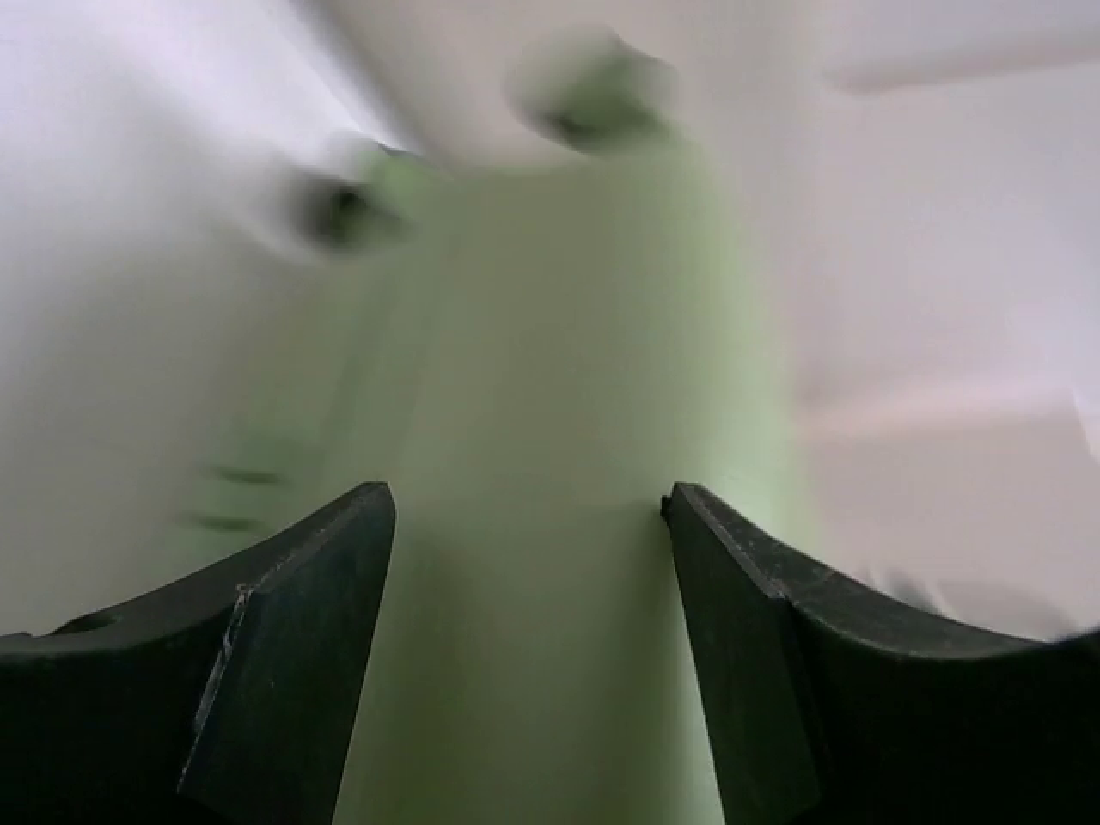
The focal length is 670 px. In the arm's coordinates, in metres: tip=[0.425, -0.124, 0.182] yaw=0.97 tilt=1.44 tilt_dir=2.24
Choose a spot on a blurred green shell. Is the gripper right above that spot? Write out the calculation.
Blurred green shell: at (533, 432)
Where the gripper would land: (35, 553)
Error right in the image: about 0.015 m
Error up in the image: about 0.021 m
Image right, in the arm's axes = (cos(yaw), sin(yaw)) = (cos(0.97), sin(0.97)) = (0.565, 0.825)
Image up, in the arm's axes = (-sin(yaw), cos(yaw)) = (-0.825, 0.565)
Move = error right * image right + error up * image up = 0.015 * (0.565, 0.825) + 0.021 * (-0.825, 0.565) = (-0.009, 0.024) m
Target = tip + move = (0.425, -0.124) + (-0.009, 0.024) = (0.416, -0.100) m
Distance to move = sqrt((-0.009)^2 + 0.024^2) = 0.026 m
Lined up (within 0.02 m)? 0.026 >= 0.02, so no
